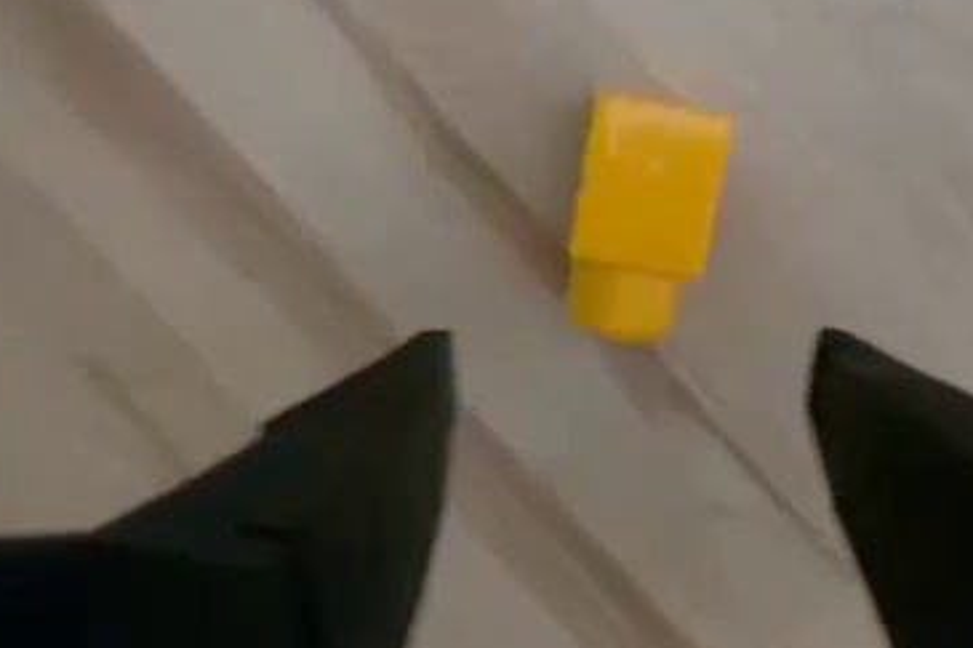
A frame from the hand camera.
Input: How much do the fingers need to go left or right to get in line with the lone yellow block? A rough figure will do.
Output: 1 cm to the right
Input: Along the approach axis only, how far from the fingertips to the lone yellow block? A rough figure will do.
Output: 9 cm
